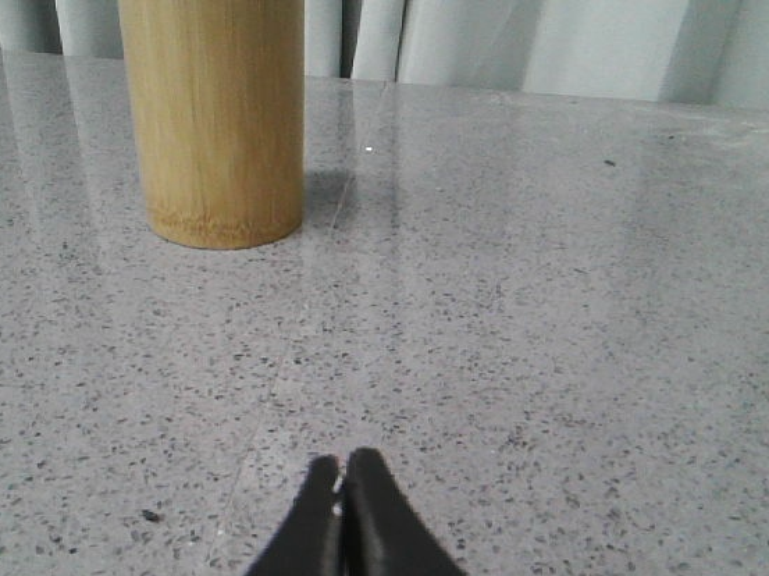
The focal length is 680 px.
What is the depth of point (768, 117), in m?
0.578
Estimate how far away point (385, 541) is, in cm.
8.5
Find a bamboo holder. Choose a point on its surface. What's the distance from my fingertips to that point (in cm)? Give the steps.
Where the fingertips would meet: at (359, 505), depth ≈ 11.7 cm
Bamboo holder: at (214, 66), depth ≈ 27.6 cm
Forward = object depth − fingertip depth = 27.6 − 11.7 = 15.9 cm
Right of the fingertips ≈ -5.4 cm
Down from the fingertips ≈ -13.3 cm
Straight-line distance = √(forward² + right² + down²) = √(15.9² + (-5.4)² + (-13.3)²) = 21.4 cm
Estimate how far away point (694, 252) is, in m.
0.346
